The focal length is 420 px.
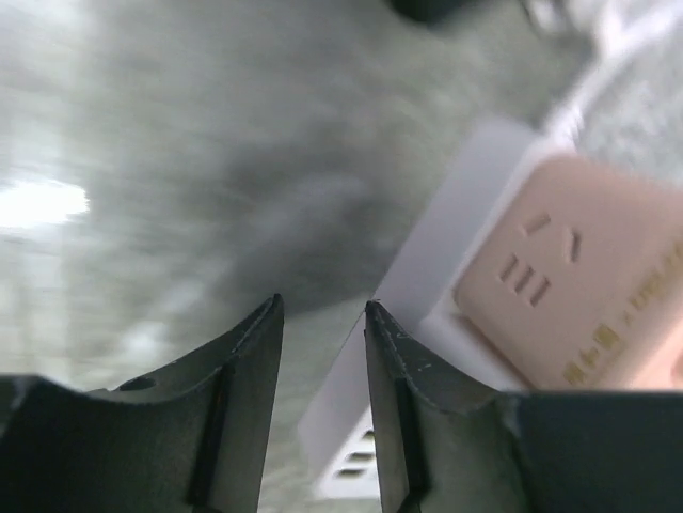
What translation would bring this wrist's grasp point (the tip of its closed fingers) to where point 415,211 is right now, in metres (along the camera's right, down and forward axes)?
(0.034, -0.035, 0.005)

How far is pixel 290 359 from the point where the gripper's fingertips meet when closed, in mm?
32

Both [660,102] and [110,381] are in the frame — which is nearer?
[110,381]

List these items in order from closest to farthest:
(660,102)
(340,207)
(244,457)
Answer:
(244,457), (340,207), (660,102)

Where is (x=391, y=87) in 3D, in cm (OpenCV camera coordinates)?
(1.6, -5.3, 12.8)

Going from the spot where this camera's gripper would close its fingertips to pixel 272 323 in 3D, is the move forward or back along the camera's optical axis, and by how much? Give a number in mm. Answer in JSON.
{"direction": "back", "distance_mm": 23}

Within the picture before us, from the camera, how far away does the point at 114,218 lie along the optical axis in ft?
0.389

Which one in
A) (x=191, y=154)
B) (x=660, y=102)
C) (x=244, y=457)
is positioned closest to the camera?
(x=244, y=457)

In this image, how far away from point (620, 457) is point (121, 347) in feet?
0.474

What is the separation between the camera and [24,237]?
0.370 ft

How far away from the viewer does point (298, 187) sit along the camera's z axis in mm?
133

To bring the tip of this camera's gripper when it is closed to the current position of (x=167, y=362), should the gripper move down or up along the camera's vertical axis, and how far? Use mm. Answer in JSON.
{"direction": "down", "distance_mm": 19}

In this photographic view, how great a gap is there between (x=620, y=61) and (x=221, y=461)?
0.603 feet

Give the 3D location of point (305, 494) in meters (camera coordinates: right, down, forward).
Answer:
(-0.018, 0.123, 0.218)

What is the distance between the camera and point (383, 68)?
12.4 cm

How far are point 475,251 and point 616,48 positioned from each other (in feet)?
0.314

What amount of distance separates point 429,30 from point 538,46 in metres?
0.043

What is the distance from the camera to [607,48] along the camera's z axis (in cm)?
14.8

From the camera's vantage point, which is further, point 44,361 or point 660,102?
point 660,102

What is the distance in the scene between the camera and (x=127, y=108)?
10.7cm

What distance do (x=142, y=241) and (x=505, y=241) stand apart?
108 millimetres

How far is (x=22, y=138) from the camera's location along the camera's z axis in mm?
102

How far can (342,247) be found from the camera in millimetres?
150

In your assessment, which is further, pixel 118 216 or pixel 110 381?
pixel 110 381

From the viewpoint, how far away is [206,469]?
68 millimetres

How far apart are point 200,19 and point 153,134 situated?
31 mm

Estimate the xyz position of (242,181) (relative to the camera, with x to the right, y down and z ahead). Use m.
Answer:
(-0.029, -0.024, 0.126)
